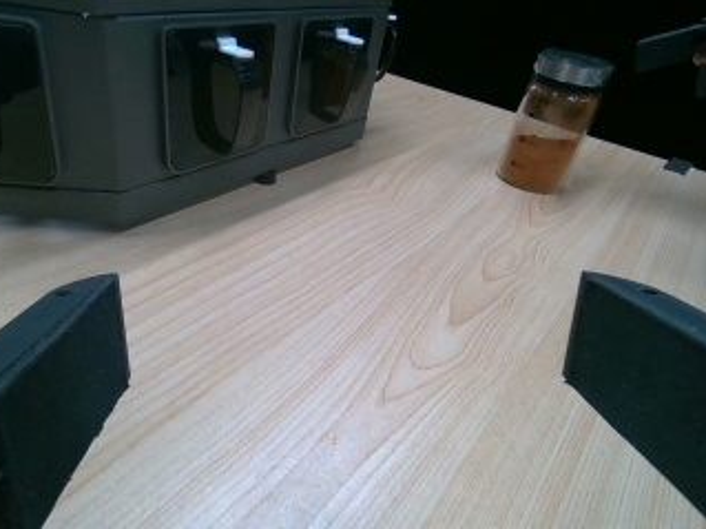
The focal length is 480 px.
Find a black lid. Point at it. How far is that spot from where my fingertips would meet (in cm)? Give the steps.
Where the fingertips would meet: pixel (335, 296), depth ≈ 11.4 cm
Black lid: pixel (574, 69), depth ≈ 40.1 cm
Forward = object depth − fingertip depth = 40.1 − 11.4 = 28.7 cm
Right of the fingertips ≈ 22.5 cm
Down from the fingertips ≈ -17.1 cm
Straight-line distance = √(forward² + right² + down²) = √(28.7² + 22.5² + (-17.1)²) = 40.3 cm
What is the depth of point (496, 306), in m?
0.307
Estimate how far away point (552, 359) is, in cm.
27.4
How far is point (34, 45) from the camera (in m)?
0.250
